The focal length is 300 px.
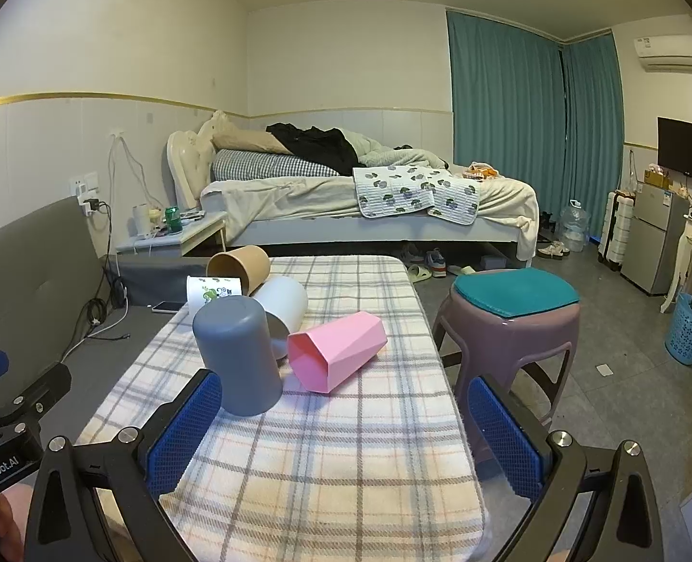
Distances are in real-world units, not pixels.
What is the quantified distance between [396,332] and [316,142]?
1600mm

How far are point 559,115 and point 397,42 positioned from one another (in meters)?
2.096

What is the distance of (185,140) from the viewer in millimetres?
1428

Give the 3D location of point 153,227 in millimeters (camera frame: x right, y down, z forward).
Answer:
(-915, -259, 1180)

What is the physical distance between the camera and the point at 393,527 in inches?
6.01

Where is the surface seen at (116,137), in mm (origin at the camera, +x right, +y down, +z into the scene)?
(-1050, -668, 935)

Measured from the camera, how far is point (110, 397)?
0.252 meters

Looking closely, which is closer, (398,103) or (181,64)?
(181,64)

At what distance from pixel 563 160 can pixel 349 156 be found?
291.4 centimetres

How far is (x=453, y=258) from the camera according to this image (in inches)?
73.18

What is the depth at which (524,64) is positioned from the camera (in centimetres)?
225.6

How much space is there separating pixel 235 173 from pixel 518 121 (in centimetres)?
300.7

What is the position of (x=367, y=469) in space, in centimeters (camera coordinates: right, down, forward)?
(1.7, 15.0, 20.3)

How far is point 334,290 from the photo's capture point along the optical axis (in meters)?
0.498

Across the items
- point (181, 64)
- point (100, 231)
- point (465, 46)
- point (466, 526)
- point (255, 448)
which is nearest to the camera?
point (466, 526)

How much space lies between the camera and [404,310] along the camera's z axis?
1.410 ft

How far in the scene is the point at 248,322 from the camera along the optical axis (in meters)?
0.237

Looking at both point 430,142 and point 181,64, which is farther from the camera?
point 430,142

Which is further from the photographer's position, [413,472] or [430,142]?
[430,142]

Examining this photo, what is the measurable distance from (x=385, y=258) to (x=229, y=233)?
1187 mm

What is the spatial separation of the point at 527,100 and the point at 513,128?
1.478 ft

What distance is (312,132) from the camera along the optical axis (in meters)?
1.737

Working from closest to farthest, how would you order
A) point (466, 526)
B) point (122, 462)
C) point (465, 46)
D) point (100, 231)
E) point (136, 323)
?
point (122, 462) < point (466, 526) < point (136, 323) < point (100, 231) < point (465, 46)
